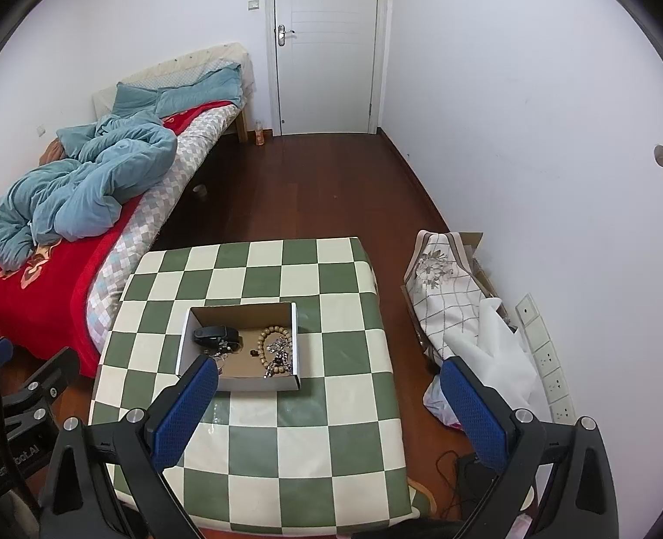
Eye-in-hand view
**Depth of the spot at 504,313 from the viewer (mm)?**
750 mm.

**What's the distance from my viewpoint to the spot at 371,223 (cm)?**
140.6 cm.

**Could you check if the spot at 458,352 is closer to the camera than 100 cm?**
Yes.

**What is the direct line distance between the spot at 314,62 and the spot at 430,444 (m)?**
2.549 m.

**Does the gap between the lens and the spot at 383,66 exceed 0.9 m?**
Yes.

